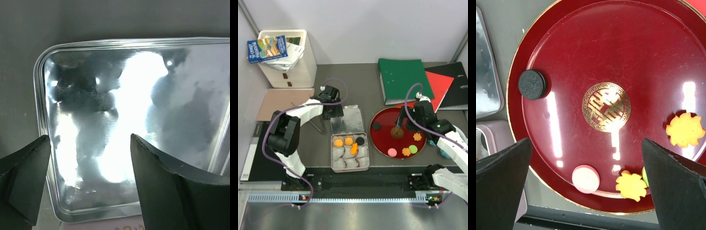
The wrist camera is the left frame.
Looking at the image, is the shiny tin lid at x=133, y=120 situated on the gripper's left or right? From what I can see, right.
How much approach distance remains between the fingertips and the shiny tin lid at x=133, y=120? Around 1.0 in to go.
